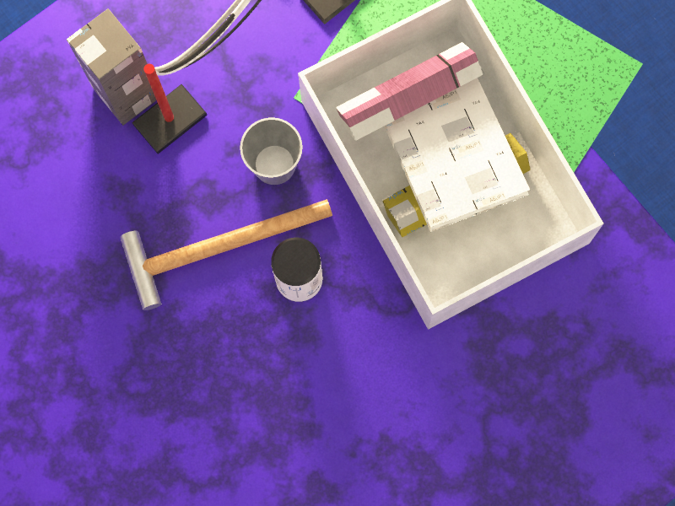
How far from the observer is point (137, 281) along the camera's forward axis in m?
2.004

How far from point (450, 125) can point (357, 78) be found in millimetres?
181

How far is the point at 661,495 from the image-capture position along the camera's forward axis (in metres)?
1.954

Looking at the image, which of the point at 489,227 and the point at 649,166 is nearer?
the point at 489,227

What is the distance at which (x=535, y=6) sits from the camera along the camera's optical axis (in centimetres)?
210.8

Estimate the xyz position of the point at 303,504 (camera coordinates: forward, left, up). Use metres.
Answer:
(1.957, 0.047, -0.343)

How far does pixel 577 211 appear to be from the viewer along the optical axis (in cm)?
197.9

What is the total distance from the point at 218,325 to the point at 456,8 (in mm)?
559

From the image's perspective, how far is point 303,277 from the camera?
190.2 cm

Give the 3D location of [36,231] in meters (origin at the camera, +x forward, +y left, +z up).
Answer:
(2.045, 0.428, 0.031)

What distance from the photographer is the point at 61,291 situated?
202.6cm

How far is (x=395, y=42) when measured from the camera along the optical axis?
2030mm

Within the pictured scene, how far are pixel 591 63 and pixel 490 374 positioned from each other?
1.578 feet

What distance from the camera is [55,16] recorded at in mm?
2116

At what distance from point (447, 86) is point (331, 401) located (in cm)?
46.2

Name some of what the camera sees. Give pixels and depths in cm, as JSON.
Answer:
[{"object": "book", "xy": [456, 157], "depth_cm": 196.4}, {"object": "hammer", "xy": [207, 248], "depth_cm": 201.1}]

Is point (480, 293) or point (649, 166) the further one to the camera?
point (649, 166)
